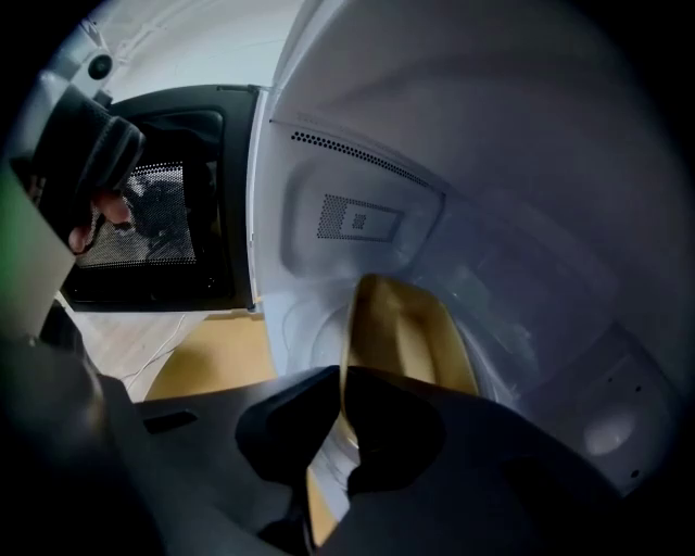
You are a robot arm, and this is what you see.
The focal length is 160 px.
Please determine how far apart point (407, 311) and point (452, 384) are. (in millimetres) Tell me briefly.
The distance of point (407, 311) from point (452, 384) is about 95 millimetres.

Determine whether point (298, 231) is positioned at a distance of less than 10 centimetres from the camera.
No.

